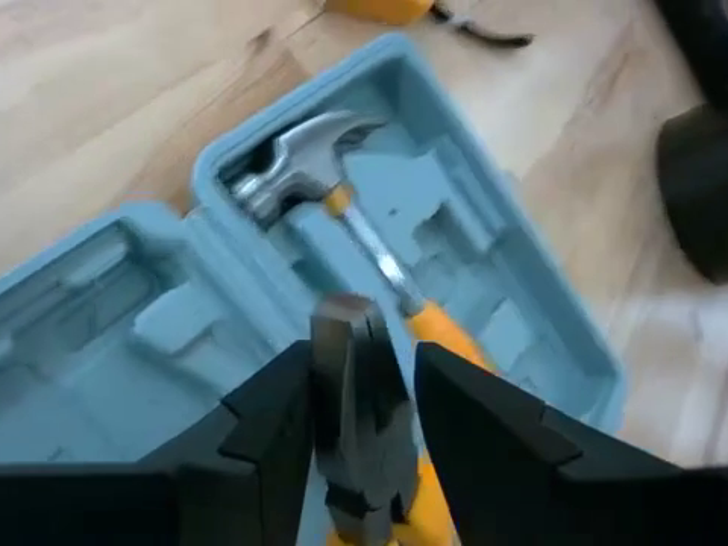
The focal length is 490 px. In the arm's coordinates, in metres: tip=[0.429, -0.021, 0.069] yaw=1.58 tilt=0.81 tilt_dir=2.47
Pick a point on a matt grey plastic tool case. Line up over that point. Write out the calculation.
Matt grey plastic tool case: at (78, 361)
Where the gripper would land: (248, 377)
Offset right in the image ~ -0.053 m
Offset up in the image ~ 0.002 m
Image right, in the arm's axes = (cos(yaw), sin(yaw)) = (cos(1.58), sin(1.58)) = (-0.009, 1.000)
Image up, in the arm's axes = (-sin(yaw), cos(yaw)) = (-1.000, -0.009)
Move = offset right * image right + offset up * image up = -0.053 * (-0.009, 1.000) + 0.002 * (-1.000, -0.009) = (-0.002, -0.053) m
Target = tip + move = (0.429, -0.021) + (-0.002, -0.053) = (0.427, -0.074) m
Distance to move = sqrt((-0.002)**2 + (-0.053)**2) = 0.053 m
Already lined up (within 0.02 m)? 0.053 >= 0.02, so no
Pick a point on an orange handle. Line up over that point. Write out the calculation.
Orange handle: at (433, 325)
Where the gripper would land: (248, 377)
Offset right in the image ~ 0.064 m
Offset up in the image ~ 0.019 m
Image right, in the arm's axes = (cos(yaw), sin(yaw)) = (cos(1.58), sin(1.58)) = (-0.009, 1.000)
Image up, in the arm's axes = (-sin(yaw), cos(yaw)) = (-1.000, -0.009)
Move = offset right * image right + offset up * image up = 0.064 * (-0.009, 1.000) + 0.019 * (-1.000, -0.009) = (-0.020, 0.064) m
Target = tip + move = (0.429, -0.021) + (-0.020, 0.064) = (0.409, 0.043) m
Distance to move = sqrt((-0.020)**2 + 0.064**2) = 0.067 m
Already lined up (within 0.02 m)? 0.067 >= 0.02, so no
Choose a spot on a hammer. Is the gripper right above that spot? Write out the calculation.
Hammer: at (304, 176)
Where the gripper would land: (248, 377)
Offset right in the image ~ 0.009 m
Offset up in the image ~ 0.068 m
Image right, in the arm's axes = (cos(yaw), sin(yaw)) = (cos(1.58), sin(1.58)) = (-0.009, 1.000)
Image up, in the arm's axes = (-sin(yaw), cos(yaw)) = (-1.000, -0.009)
Move = offset right * image right + offset up * image up = 0.009 * (-0.009, 1.000) + 0.068 * (-1.000, -0.009) = (-0.068, 0.008) m
Target = tip + move = (0.429, -0.021) + (-0.068, 0.008) = (0.361, -0.013) m
Distance to move = sqrt((-0.068)**2 + 0.008**2) = 0.068 m
Lined up (within 0.02 m)? 0.068 >= 0.02, so no
